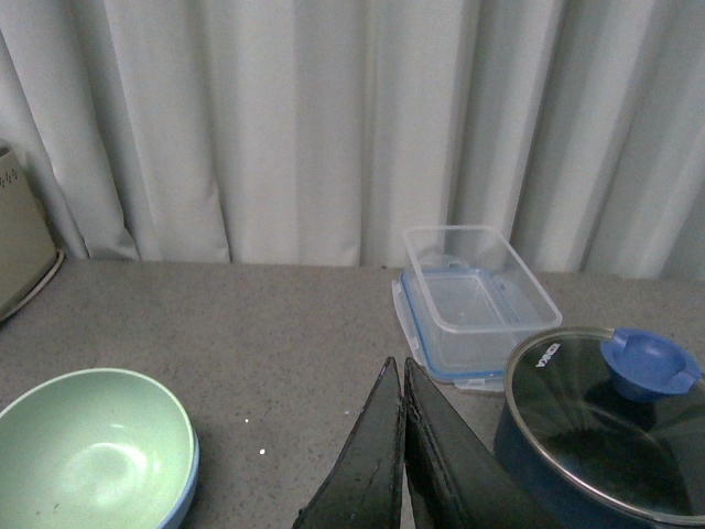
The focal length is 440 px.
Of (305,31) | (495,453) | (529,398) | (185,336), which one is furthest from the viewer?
(185,336)

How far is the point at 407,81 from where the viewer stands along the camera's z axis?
51.6 cm

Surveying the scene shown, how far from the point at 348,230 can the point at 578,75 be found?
0.35 m

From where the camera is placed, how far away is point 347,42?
1.610ft

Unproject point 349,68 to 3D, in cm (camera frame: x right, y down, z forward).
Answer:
(-0.4, -23.3, 50.7)

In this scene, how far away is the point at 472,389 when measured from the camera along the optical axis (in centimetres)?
45.8

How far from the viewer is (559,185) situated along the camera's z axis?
0.60 m

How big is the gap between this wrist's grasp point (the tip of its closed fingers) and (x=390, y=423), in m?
0.02

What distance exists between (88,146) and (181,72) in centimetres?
15.7

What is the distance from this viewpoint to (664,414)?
305 millimetres

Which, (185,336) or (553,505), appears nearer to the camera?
(553,505)

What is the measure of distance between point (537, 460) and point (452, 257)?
385mm

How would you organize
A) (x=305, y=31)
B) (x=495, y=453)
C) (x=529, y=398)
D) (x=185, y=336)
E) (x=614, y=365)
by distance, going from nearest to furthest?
(x=614, y=365)
(x=529, y=398)
(x=495, y=453)
(x=305, y=31)
(x=185, y=336)

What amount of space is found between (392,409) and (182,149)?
541 millimetres

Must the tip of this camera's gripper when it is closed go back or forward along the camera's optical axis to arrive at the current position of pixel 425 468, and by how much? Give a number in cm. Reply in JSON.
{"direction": "back", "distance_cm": 2.5}

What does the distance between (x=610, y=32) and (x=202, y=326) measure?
0.58 meters

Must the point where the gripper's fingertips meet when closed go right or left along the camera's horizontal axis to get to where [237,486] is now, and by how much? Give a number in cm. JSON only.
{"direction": "left", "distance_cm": 10.5}

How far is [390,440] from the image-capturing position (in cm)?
7.4

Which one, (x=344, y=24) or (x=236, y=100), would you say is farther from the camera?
(x=236, y=100)

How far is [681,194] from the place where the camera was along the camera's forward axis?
1.871 feet

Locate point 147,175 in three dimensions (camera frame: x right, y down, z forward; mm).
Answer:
(-266, -122, 564)

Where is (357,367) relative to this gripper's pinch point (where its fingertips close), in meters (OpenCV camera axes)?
(-0.003, 0.085, 0.383)

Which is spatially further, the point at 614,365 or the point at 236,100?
the point at 236,100

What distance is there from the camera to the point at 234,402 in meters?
0.44

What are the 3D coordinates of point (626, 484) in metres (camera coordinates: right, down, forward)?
(0.169, 0.132, 0.268)

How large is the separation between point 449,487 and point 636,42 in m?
0.58

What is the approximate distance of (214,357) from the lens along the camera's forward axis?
49.4cm
